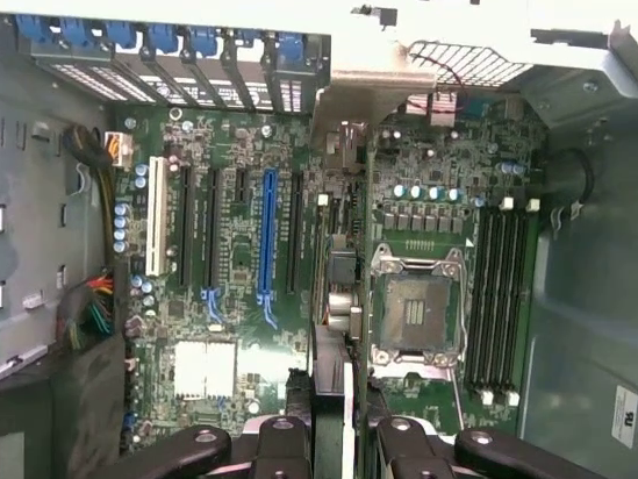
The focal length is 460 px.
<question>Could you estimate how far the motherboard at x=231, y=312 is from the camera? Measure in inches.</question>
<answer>13.7 inches</answer>
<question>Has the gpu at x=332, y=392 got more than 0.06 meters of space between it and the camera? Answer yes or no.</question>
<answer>yes</answer>
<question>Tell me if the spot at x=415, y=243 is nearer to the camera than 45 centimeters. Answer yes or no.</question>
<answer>yes</answer>
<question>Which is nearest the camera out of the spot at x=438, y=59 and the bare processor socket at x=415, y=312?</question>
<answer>the spot at x=438, y=59</answer>
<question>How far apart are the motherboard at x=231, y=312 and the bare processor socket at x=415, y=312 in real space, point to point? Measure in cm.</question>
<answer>14.0 centimeters</answer>
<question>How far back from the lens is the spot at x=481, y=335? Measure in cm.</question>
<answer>35.6 centimeters</answer>
